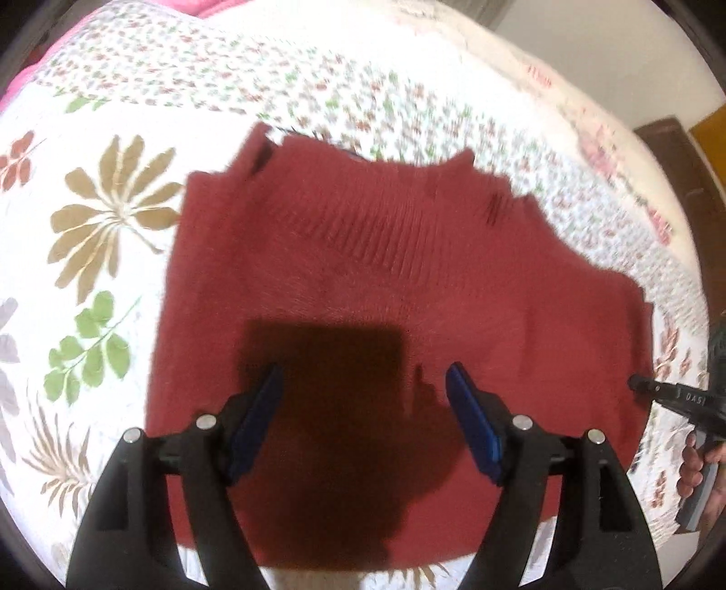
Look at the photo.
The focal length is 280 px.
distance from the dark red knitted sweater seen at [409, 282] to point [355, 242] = 4.3 centimetres
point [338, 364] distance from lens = 15.1 centimetres
